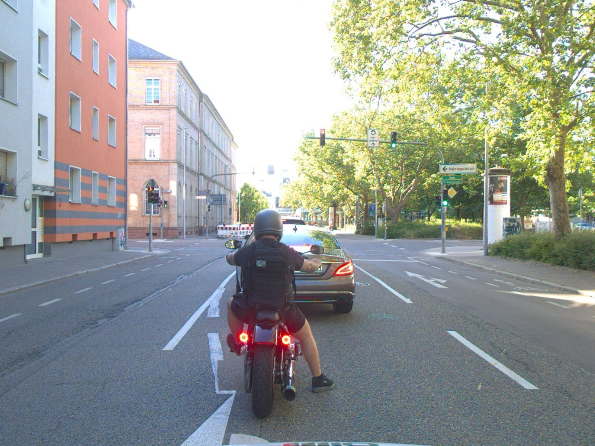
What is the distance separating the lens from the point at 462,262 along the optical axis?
2395 cm

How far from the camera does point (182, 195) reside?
168 ft

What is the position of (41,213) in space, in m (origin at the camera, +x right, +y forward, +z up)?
(-9.24, 21.71, 0.33)

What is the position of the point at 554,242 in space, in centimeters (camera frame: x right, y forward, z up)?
(885, 2064, -63)

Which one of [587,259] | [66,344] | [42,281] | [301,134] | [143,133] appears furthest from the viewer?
[301,134]

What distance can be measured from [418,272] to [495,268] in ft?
11.2

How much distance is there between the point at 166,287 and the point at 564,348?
9.45m

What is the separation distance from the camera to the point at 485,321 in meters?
9.53

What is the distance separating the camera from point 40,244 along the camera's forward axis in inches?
847

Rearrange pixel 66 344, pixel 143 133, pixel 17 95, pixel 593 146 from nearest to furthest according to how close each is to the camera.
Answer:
pixel 66 344, pixel 17 95, pixel 593 146, pixel 143 133

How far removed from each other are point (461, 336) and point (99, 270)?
46.7ft

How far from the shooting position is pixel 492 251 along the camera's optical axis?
2651cm

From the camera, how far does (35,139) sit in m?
20.2

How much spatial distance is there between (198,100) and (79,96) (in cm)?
3567

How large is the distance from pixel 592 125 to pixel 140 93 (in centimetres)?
3526

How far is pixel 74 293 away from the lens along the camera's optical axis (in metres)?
13.3

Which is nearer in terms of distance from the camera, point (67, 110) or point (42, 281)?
point (42, 281)

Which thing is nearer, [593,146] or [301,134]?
[593,146]

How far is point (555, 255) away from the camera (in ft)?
66.4

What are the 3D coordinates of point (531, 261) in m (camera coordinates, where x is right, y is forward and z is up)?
(8.47, 21.73, -1.33)

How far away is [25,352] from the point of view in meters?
7.31

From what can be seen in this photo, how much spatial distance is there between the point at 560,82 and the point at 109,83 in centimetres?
1975

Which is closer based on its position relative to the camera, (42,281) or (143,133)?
(42,281)
